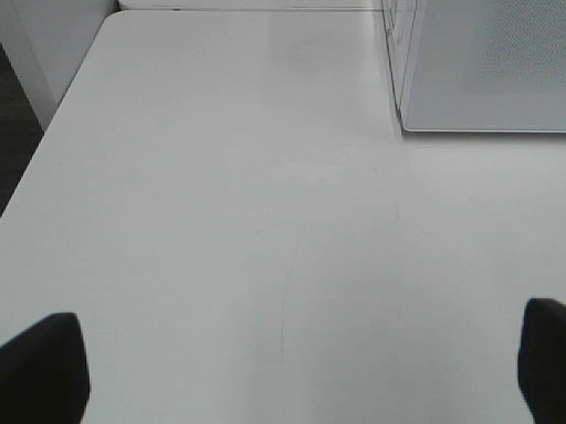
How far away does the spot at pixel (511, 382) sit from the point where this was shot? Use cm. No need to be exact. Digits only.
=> 37
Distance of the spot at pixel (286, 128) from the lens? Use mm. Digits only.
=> 547
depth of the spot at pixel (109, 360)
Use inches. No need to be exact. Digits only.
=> 15
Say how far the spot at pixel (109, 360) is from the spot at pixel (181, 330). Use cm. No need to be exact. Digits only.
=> 5
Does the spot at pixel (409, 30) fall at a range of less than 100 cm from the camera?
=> yep
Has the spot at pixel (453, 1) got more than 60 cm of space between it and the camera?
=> nope
